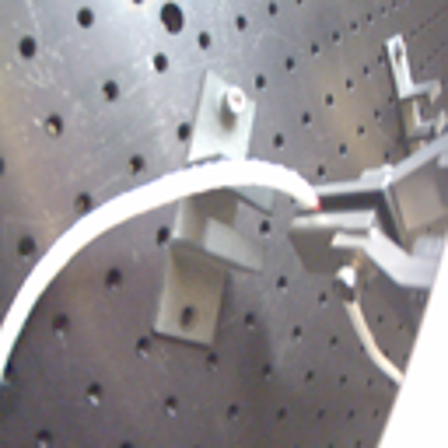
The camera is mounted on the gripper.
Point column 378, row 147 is 0.0 cm above the table.
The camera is 13.3 cm above the table.
